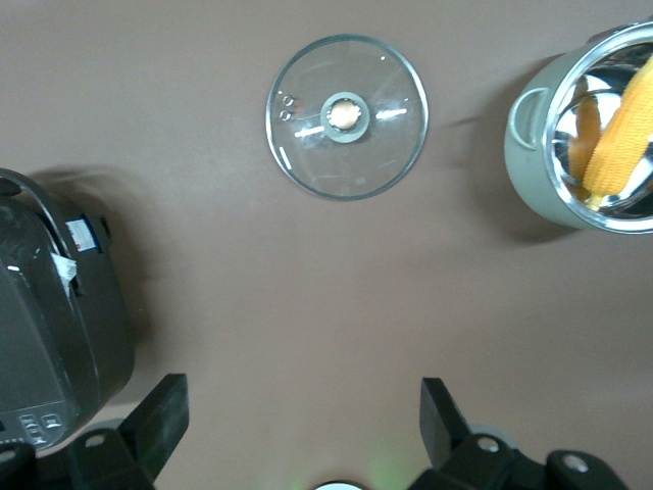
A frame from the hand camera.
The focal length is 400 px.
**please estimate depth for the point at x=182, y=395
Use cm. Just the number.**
14.5

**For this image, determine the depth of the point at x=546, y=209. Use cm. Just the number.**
53.6

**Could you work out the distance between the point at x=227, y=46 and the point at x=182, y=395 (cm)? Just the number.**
57.2

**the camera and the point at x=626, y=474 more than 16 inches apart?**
yep

